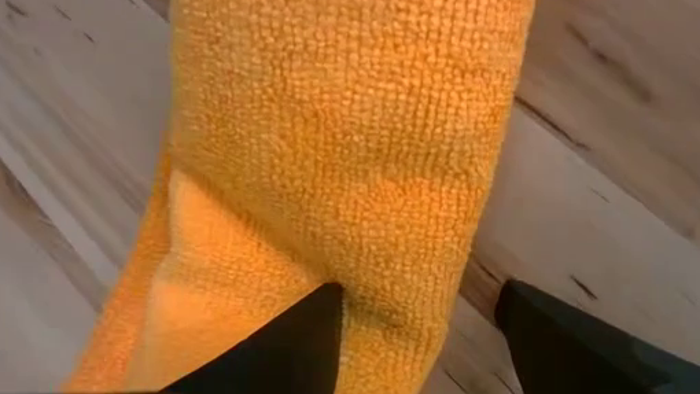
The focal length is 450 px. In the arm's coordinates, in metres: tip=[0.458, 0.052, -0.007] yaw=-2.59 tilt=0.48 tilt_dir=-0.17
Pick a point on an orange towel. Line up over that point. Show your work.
Orange towel: at (343, 80)
Going straight down, the gripper lands at: (429, 299)
Offset right in the image ≈ -0.011 m
Offset up in the image ≈ 0.048 m
Image right, in the arm's axes = (cos(yaw), sin(yaw)) = (cos(-2.59), sin(-2.59)) = (-0.852, -0.524)
Image up, in the arm's axes = (-sin(yaw), cos(yaw)) = (0.524, -0.852)
Move = offset right × image right + offset up × image up = -0.011 × (-0.852, -0.524) + 0.048 × (0.524, -0.852) = (0.035, -0.035) m
New position = tip + move = (0.458, 0.052) + (0.035, -0.035) = (0.493, 0.017) m
Distance to move = √(0.035² + (-0.035)²) = 0.049 m
Already lined up (within 0.02 m)? 0.049 ≥ 0.02, so no
